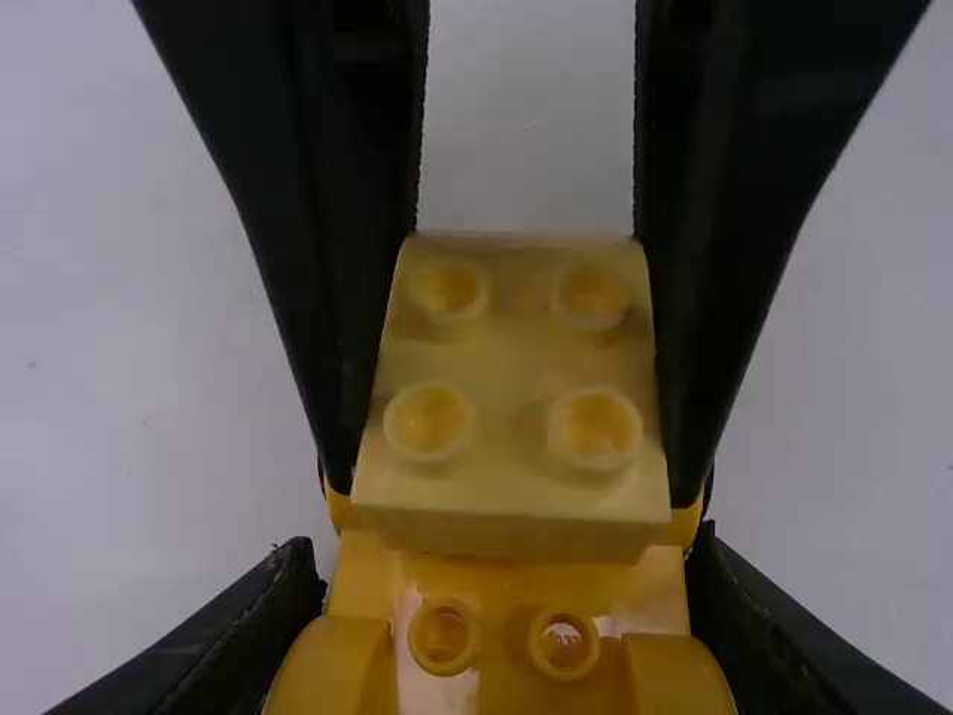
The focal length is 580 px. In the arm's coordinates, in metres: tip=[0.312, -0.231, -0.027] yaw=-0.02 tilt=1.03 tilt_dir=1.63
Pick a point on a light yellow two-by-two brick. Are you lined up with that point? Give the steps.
Light yellow two-by-two brick: pixel (511, 365)
Going straight down, the gripper lands at: (492, 574)
Gap right in the picture ≈ 0.008 m
Gap up in the picture ≈ 0.015 m
Picture right, in the arm's axes = (cos(yaw), sin(yaw)) = (cos(-0.02), sin(-0.02)) = (1.000, -0.020)
Picture up, in the arm's axes = (-sin(yaw), cos(yaw)) = (0.020, 1.000)
Move = gap right × picture right + gap up × picture up = 0.008 × (1.000, -0.020) + 0.015 × (0.020, 1.000) = (0.008, 0.015) m
Target = tip + move = (0.312, -0.231) + (0.008, 0.015) = (0.320, -0.216) m
Distance to move = √(0.008² + 0.015²) = 0.017 m
Lined up (within 0.02 m)? 0.017 < 0.02, so yes
